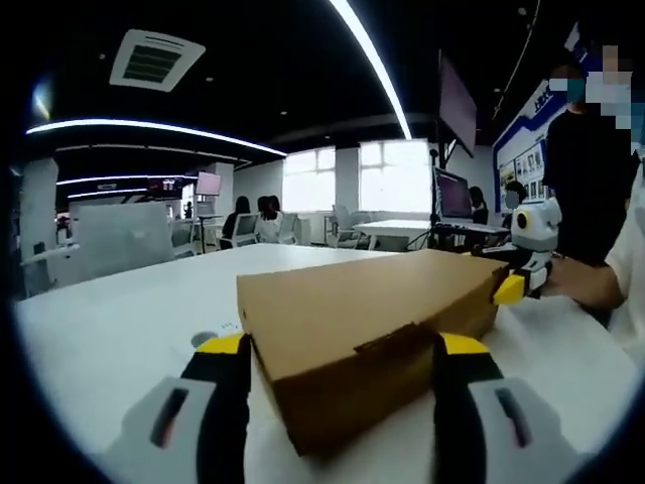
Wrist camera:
Q: Range to the closed brown cardboard shoe box at x=363, y=317, in metres? A rough figure will do.
A: 0.1
Q: Range to the surface at x=405, y=148, in metres? A rough figure will do.
A: 4.5
Q: Range to the surface at x=340, y=124, in metres? A rough figure will do.
A: 4.0
Q: Range to the surface at x=311, y=213, in metres? A rough figure will do.
A: 5.5
Q: Range to the surface at x=375, y=361, in metres? A rough figure will do.
A: 0.1
